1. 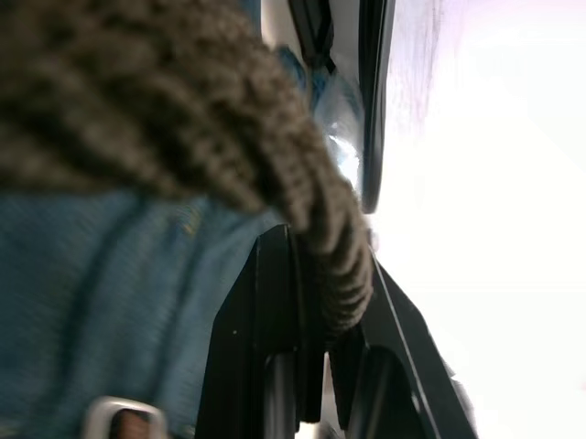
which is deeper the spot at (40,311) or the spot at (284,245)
Looks like the spot at (40,311).
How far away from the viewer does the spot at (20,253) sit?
Roughly 0.133 m from the viewpoint.
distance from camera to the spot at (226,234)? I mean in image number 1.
I'd say 0.267 m.
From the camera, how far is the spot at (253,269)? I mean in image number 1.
Maybe 0.073 m.
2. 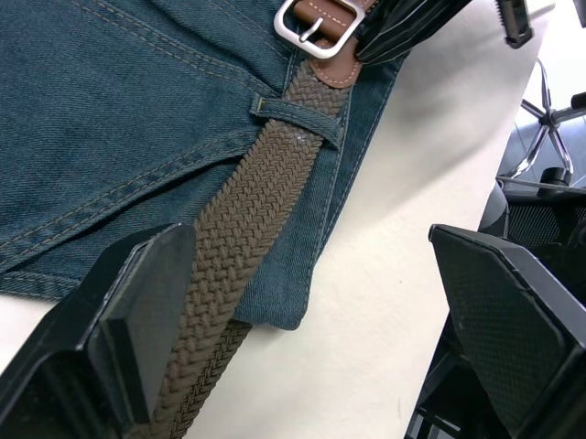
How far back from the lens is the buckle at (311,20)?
Estimated at 0.194 m.
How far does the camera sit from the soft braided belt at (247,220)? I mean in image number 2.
Close to 0.158 m.
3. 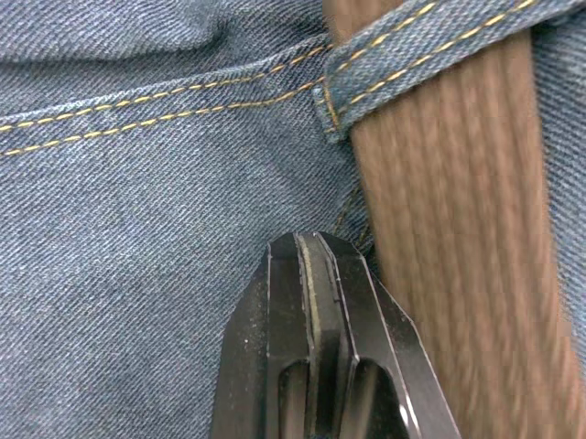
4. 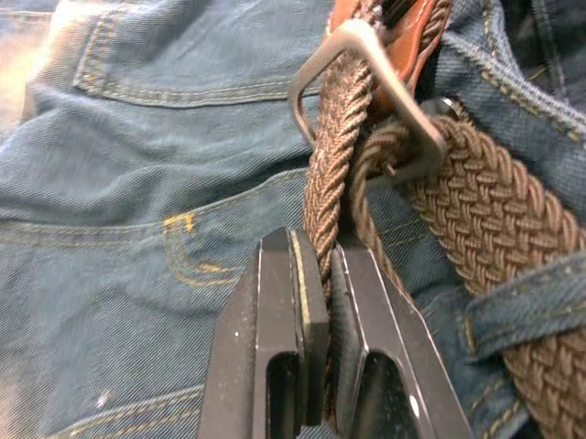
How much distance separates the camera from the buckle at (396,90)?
0.075 m or so.
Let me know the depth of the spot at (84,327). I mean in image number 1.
Maybe 0.157 m.
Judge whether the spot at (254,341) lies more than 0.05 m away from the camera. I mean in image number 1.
yep
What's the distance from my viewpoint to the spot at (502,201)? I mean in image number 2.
The spot at (502,201) sits about 0.401 m away.
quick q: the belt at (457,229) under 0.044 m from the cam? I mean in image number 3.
nope
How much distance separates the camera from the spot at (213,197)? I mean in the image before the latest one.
Somewhere near 0.093 m.
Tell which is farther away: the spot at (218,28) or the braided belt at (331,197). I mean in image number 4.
The farther one is the spot at (218,28).
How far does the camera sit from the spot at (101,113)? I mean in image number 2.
Approximately 0.169 m.
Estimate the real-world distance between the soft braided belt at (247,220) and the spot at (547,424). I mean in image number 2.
Best guess: 0.121 m.
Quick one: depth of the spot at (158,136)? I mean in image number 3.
0.090 m, roughly.
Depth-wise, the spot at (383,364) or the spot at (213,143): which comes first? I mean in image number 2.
The spot at (213,143) is the nearer one.
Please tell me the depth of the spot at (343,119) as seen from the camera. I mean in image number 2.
About 0.195 m.
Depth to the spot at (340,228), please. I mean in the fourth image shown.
I'd estimate 0.080 m.
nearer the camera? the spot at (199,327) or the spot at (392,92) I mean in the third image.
I'd say the spot at (392,92).
